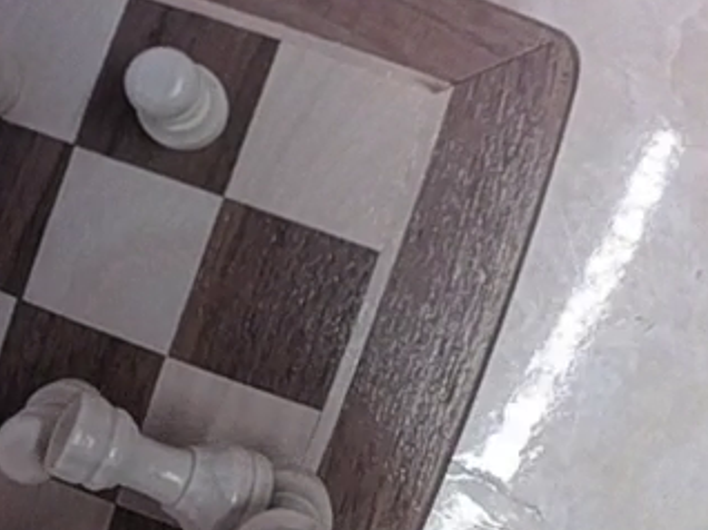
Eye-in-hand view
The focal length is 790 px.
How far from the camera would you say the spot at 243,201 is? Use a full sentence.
Judging by eye, the spot at 243,201 is 13.9 centimeters from the camera.
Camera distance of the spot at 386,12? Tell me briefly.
The depth of the spot at 386,12 is 14.1 centimeters.
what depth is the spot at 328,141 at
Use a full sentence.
From the lens, the spot at 328,141 is about 14.0 centimeters away.
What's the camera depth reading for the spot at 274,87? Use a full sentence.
Along the camera's viewing axis, the spot at 274,87 is 13.9 centimeters out.
